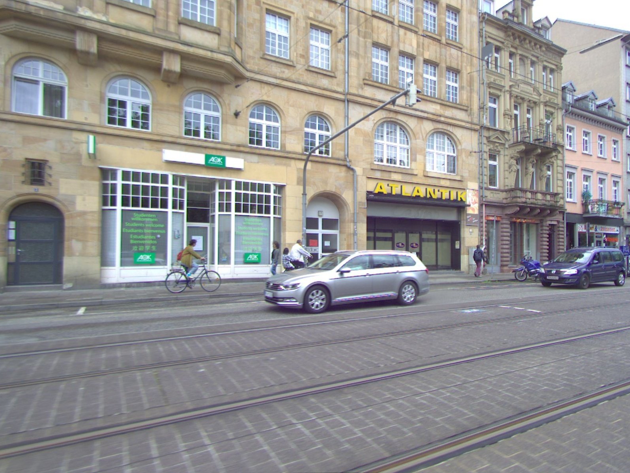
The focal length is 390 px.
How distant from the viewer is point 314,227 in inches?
736

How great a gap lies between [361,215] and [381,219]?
7.30ft

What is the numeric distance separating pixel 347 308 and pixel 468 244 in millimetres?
14962

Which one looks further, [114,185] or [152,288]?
[114,185]

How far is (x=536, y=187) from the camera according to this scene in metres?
25.4

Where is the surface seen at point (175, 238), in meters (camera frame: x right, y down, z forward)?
(-5.32, 0.07, 15.29)

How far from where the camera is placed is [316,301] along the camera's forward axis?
9088 mm

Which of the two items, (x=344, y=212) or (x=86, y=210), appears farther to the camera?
(x=344, y=212)

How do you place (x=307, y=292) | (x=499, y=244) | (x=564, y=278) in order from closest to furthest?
(x=307, y=292) → (x=564, y=278) → (x=499, y=244)

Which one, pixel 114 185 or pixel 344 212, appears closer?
pixel 114 185

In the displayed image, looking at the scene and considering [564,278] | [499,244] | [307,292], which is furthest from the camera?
[499,244]

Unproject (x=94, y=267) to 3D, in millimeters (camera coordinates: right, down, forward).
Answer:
(-7574, 1045, 13839)

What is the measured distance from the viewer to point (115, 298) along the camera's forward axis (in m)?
11.6

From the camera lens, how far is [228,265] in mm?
15950

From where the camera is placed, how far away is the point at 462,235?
73.0 feet

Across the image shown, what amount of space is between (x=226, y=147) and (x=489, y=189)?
1619cm

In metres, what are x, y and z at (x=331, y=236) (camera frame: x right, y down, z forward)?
(0.87, -0.01, 20.01)

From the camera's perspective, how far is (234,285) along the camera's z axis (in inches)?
571

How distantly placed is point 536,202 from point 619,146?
573 inches

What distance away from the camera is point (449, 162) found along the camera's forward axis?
881 inches

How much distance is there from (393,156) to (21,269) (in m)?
18.0

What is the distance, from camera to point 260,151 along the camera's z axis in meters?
16.6

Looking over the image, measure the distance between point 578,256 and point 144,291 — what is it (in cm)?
1821
